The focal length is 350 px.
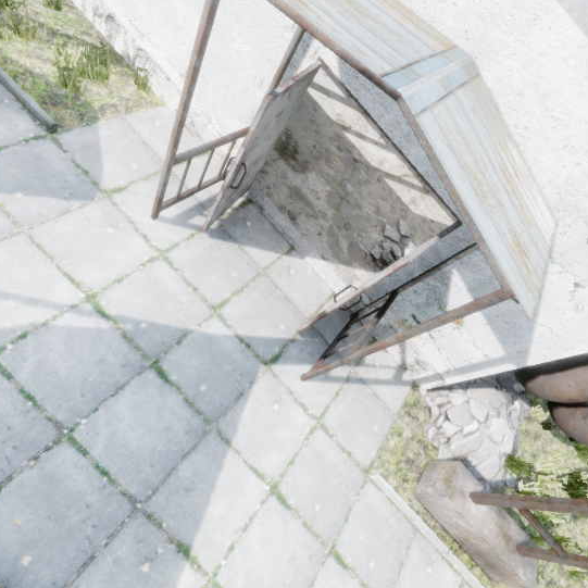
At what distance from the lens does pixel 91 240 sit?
13.6 feet

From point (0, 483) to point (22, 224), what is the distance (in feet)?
8.48

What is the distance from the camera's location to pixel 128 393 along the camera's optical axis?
369 centimetres

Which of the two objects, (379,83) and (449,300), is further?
(449,300)

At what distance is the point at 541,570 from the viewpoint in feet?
17.7

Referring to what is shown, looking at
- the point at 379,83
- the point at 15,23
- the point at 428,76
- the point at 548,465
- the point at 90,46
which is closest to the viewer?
the point at 379,83

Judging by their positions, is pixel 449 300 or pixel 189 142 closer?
pixel 449 300

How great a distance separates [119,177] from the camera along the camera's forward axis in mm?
4655

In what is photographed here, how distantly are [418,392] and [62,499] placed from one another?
4.87 metres

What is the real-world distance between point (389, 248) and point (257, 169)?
297cm

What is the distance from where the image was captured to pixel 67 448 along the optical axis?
327 centimetres

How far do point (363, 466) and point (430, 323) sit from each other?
2.72m

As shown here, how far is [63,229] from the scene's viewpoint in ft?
13.3

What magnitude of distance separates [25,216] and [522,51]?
5.07 m

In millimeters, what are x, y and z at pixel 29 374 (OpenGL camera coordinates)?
(-2538, -777, -3365)

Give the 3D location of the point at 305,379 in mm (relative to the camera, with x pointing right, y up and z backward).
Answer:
(164, -1163, -4666)

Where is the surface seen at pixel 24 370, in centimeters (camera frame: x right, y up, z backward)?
(-258, -73, -336)

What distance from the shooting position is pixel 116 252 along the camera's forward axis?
424 cm

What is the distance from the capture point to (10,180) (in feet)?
13.1

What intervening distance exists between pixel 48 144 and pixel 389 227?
5.45 m

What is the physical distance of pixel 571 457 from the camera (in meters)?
6.96

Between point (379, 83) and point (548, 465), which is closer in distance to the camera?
point (379, 83)

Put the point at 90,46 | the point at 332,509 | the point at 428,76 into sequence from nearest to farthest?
the point at 428,76
the point at 332,509
the point at 90,46
